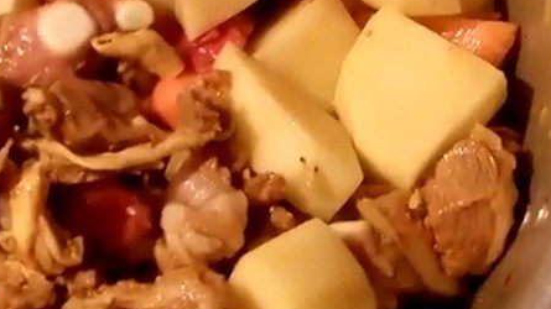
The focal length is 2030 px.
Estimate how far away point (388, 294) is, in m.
0.52
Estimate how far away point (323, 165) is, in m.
0.51
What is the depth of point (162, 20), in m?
0.55
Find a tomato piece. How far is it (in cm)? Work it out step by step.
Position in the image: (476, 35)
Opposite edges: (416, 19), (513, 46)
Apparent size = √((513 − 416)² + (46 − 19)²) = 101 px
True size ≈ 2.7 cm
Distance from the camera = focal length × true size ÷ apparent size = 2030 × 2.7 ÷ 101 = 54.3 cm
